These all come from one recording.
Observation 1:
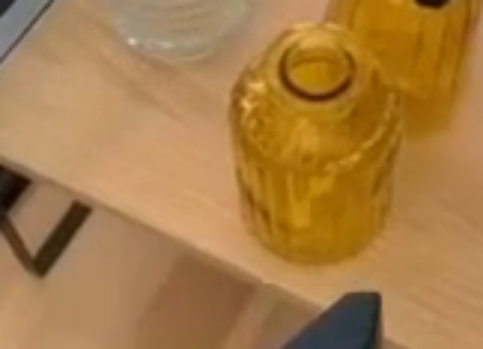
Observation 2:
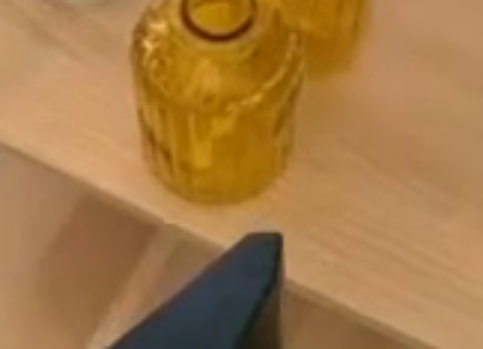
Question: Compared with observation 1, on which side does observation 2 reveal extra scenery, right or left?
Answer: Right

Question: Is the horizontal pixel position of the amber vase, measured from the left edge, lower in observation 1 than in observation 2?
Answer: No

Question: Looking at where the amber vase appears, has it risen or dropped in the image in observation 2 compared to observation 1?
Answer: Risen

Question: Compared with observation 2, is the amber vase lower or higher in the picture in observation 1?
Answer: Lower

